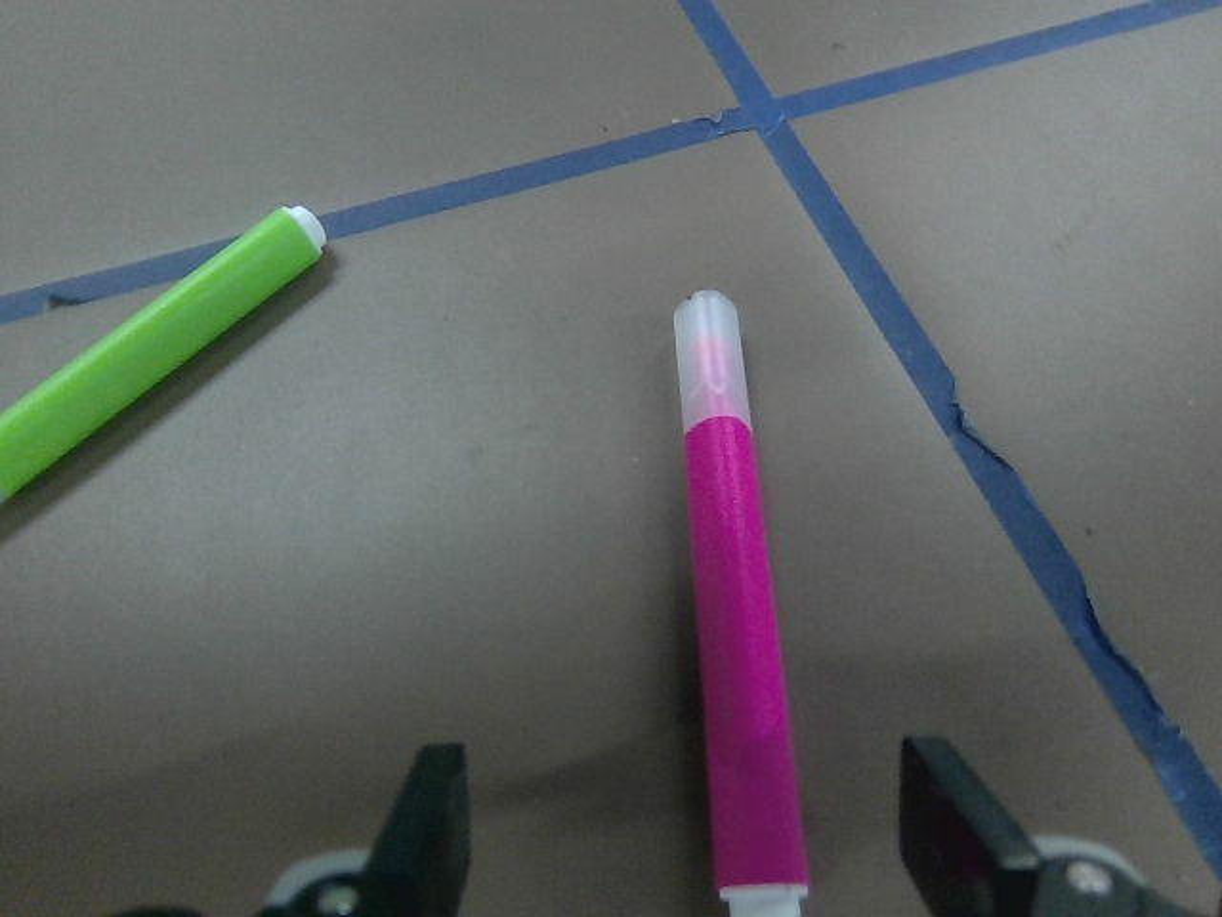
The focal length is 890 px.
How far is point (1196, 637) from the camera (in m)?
0.180
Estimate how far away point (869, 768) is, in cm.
17.0
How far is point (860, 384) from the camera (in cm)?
21.3
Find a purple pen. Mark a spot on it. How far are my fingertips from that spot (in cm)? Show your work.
Where the fingertips would meet: at (680, 778), depth: about 16.0 cm
Purple pen: at (760, 874), depth: about 15.3 cm
Forward = object depth - fingertip depth = 15.3 - 16.0 = -0.7 cm
Right of the fingertips: about 1.3 cm
Down from the fingertips: about 1.4 cm
Straight-line distance = sqrt(forward^2 + right^2 + down^2) = sqrt((-0.7)^2 + 1.3^2 + 1.4^2) = 2.0 cm
